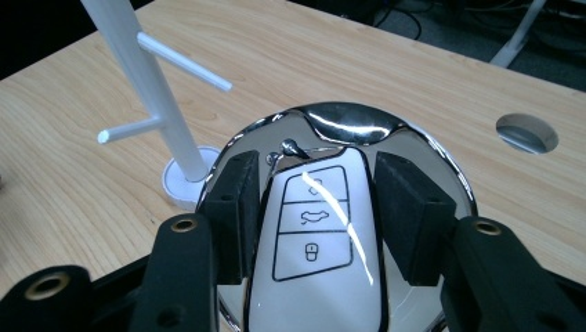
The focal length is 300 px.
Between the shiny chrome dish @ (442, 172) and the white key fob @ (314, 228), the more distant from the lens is the shiny chrome dish.
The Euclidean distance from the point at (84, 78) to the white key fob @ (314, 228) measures 412 mm.
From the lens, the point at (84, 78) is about 376 mm away.
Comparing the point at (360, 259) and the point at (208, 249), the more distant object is the point at (360, 259).
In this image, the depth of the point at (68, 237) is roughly 246 mm.
